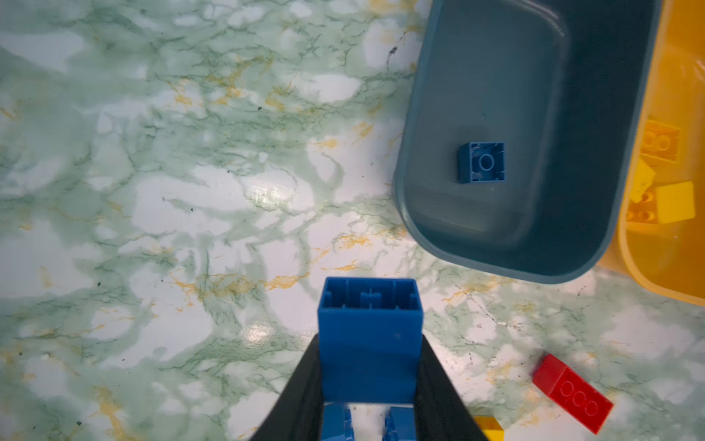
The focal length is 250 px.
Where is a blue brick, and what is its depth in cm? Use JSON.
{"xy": [370, 314], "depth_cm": 7.5}
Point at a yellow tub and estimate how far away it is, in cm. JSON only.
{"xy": [657, 247], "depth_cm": 25.4}
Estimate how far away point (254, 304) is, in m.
0.21
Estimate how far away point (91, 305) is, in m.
0.20
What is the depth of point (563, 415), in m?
0.25
